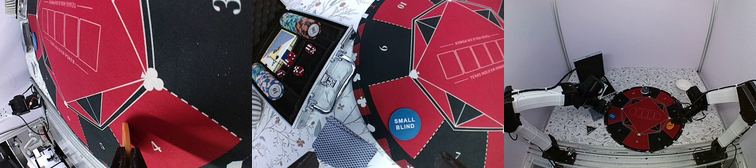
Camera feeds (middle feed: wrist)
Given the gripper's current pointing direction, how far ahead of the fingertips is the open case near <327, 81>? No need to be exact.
around 14 centimetres

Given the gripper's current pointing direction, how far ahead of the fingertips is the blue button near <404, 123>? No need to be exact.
around 10 centimetres

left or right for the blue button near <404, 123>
right

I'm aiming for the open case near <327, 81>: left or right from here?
left

